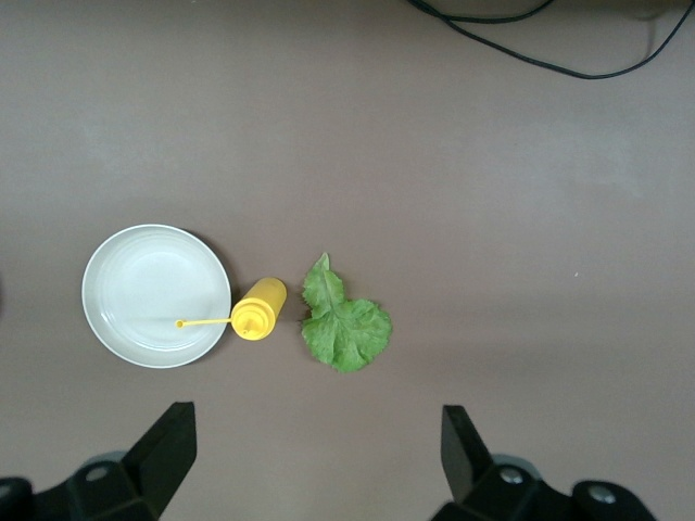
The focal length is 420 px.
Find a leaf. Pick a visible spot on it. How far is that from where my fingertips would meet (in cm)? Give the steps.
Where the fingertips would meet: at (322, 415), depth ≈ 16.4 cm
Leaf: at (345, 331), depth ≈ 59.0 cm
Ahead = object depth - fingertip depth = 59.0 - 16.4 = 42.6 cm
Right of the fingertips ≈ 0.5 cm
Down from the fingertips ≈ 3.7 cm
Distance = √(ahead² + right² + down²) = √(42.6² + 0.5² + 3.7²) = 42.8 cm
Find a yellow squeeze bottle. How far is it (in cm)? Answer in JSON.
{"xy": [254, 314], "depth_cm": 44.4}
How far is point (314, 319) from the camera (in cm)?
58.9
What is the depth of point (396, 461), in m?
0.636
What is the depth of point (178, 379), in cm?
60.6
